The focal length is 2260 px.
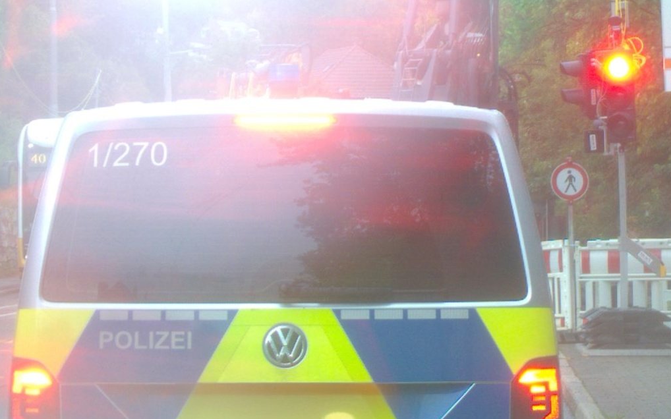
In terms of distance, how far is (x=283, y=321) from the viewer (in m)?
6.97

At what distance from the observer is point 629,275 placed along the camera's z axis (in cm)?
2413

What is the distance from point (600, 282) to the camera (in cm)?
2419

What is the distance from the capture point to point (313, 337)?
6.96m

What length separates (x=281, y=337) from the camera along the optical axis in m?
6.96

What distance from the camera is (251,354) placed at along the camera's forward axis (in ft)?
22.9
